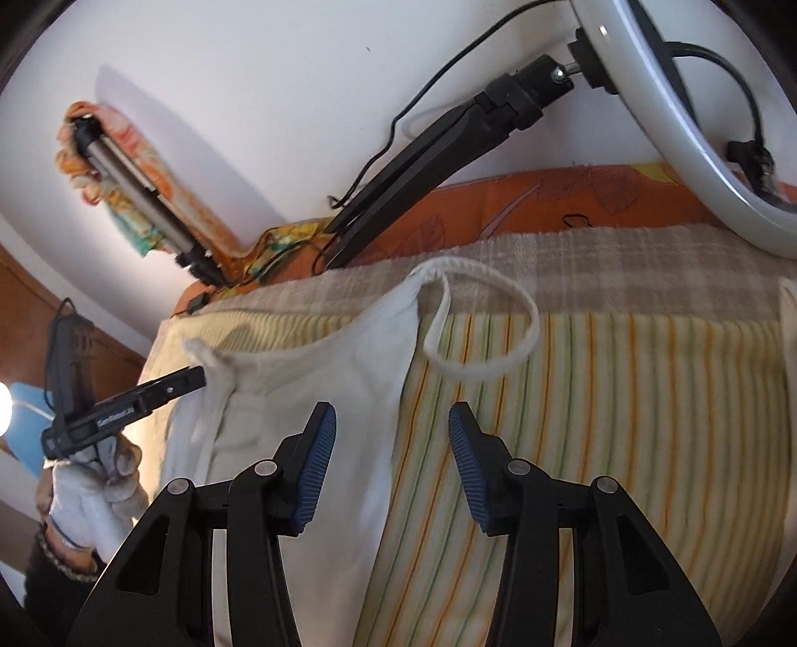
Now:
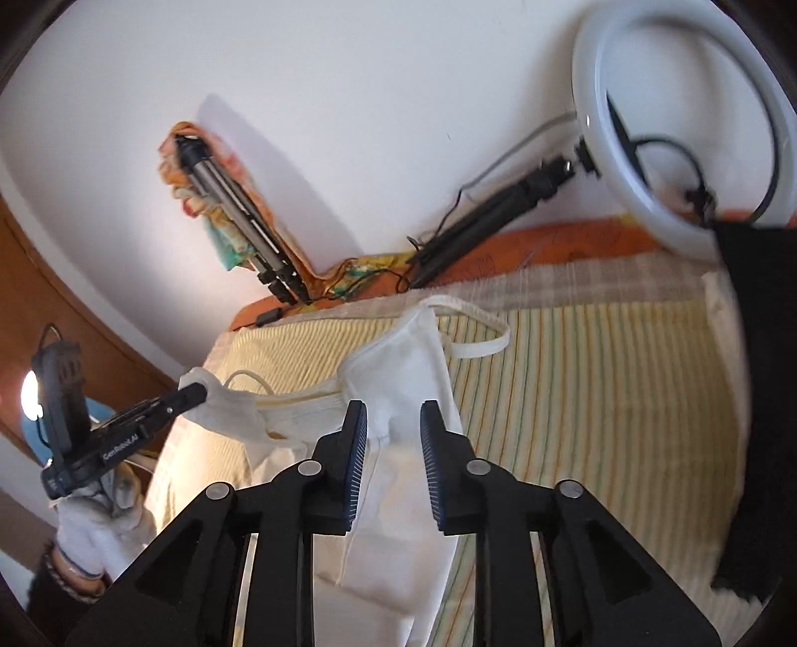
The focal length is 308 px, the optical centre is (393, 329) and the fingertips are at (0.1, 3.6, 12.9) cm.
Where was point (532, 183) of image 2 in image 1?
[498, 100]
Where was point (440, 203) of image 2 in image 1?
[367, 145]
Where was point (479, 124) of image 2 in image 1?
[412, 23]
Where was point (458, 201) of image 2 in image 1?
[391, 140]
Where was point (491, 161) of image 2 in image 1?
[435, 77]
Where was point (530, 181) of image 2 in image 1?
[494, 97]
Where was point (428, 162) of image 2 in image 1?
[342, 89]
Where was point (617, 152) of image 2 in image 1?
[644, 53]
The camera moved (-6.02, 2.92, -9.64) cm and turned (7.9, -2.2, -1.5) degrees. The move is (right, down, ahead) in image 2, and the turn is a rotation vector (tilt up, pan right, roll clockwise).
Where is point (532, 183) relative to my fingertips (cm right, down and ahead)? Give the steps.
Same point in image 1: (498, 100)
Lens distortion: too large to triangulate
Depth by eye ~ 22.3 cm
Right of the camera ~ 12.0 cm
Down from the camera ~ -12.5 cm
From the fingertips = (right, down, depth) - fingertips = (12.0, -12.5, 22.3) - (0.1, 3.6, 12.9) = (11.9, -16.1, 9.4) cm
Between the fingers? no
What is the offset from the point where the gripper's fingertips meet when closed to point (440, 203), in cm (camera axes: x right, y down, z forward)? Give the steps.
Same point in image 1: (367, 145)
Lens distortion: too large to triangulate
Depth by eye ~ 32.2 cm
Right of the camera ~ 5.3 cm
Down from the camera ~ -14.2 cm
From the fingertips = (right, down, depth) - fingertips = (5.3, -14.2, 32.2) - (0.1, 3.6, 12.9) = (5.2, -17.8, 19.3) cm
Between the fingers? no
